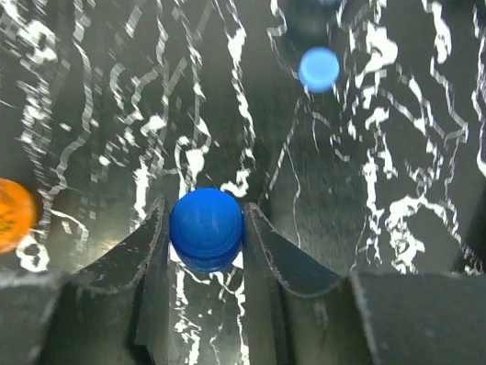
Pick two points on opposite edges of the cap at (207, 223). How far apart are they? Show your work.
True span ~ 3.1 cm
Opposite edges: (207, 188), (207, 272)
Span in the image = 272 - 188 = 84 px
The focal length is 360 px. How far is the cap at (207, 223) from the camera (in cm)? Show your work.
Depth = focal length * true span / span in the image = 360 * 3.1 / 84 = 13.3 cm
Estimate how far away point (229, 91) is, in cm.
31.6
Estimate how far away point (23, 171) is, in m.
0.317
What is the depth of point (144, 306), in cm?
6.7
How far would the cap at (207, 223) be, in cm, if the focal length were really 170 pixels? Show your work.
Depth = focal length * true span / span in the image = 170 * 3.1 / 84 = 6.3 cm
